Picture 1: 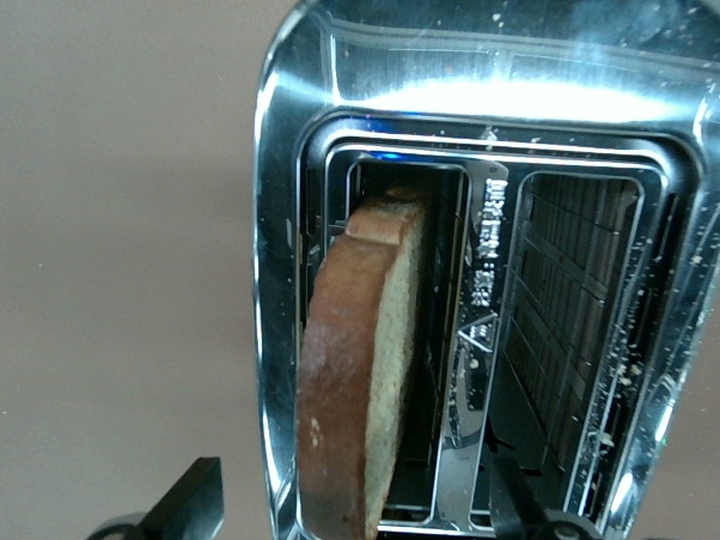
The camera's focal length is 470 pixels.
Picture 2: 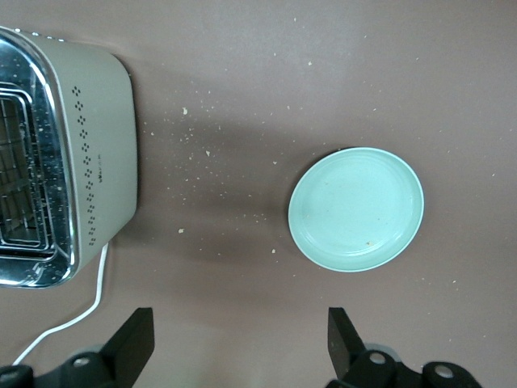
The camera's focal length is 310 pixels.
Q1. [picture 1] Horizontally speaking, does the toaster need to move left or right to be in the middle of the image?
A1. left

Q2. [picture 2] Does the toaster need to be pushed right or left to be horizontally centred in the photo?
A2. right

